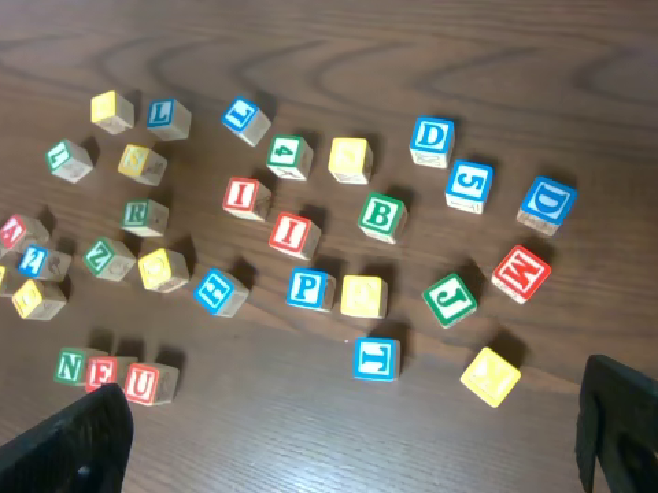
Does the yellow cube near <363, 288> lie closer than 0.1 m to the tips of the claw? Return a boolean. false
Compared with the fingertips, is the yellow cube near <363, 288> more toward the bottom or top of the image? top
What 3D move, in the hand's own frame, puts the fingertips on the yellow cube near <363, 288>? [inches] right: 0.7, then down: 4.1, then forward: 9.0
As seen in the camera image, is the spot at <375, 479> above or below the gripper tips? below
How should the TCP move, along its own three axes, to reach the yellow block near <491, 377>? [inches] right: 4.1, then down: 5.5, then forward: 6.7
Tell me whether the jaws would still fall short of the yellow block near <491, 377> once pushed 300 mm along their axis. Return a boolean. false
